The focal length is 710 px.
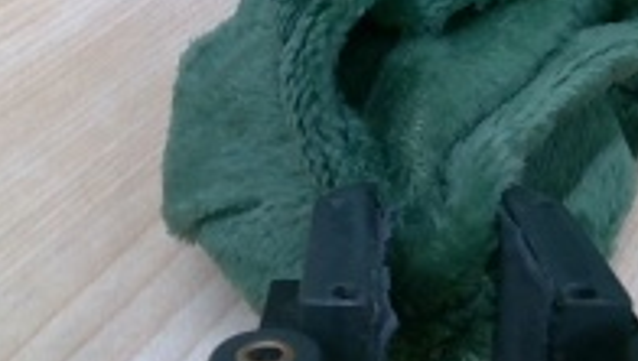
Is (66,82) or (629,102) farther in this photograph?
(66,82)

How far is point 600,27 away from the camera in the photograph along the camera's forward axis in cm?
10.0

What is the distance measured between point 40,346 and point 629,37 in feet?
0.453

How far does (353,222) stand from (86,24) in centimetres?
14.7

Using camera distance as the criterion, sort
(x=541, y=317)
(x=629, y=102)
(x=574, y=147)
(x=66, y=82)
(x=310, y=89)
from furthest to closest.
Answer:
(x=66, y=82), (x=629, y=102), (x=574, y=147), (x=310, y=89), (x=541, y=317)

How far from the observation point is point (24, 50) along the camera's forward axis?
0.203 m

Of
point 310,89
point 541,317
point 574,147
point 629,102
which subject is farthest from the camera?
point 629,102

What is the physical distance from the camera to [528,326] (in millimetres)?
77

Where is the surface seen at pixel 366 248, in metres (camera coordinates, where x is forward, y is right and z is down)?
(0.081, 0.006, 0.008)

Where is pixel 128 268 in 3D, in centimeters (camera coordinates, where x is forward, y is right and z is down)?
(17.0, -4.5, 2.1)

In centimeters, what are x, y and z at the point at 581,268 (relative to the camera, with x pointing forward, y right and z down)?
(7.6, 2.9, 1.0)

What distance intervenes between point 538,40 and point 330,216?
39 mm

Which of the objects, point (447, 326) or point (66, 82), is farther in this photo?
point (66, 82)

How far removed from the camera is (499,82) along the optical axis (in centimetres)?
9.4

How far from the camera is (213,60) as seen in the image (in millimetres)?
120

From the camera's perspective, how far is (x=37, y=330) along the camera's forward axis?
0.542ft

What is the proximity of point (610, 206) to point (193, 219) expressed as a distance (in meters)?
0.077

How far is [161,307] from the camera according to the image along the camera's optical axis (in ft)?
0.542

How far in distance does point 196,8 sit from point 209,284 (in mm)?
84

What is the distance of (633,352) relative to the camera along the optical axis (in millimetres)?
66

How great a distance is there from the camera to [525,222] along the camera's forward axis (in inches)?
3.36
